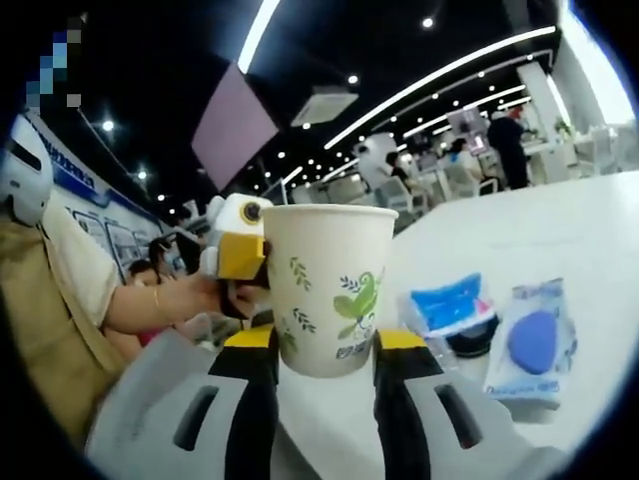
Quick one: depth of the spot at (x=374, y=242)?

82mm.

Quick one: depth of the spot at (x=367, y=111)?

4032mm.

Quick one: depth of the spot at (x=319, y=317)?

82mm.

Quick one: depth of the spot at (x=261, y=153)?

684mm.

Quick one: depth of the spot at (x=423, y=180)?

3331mm.

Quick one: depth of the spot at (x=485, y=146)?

2247mm.

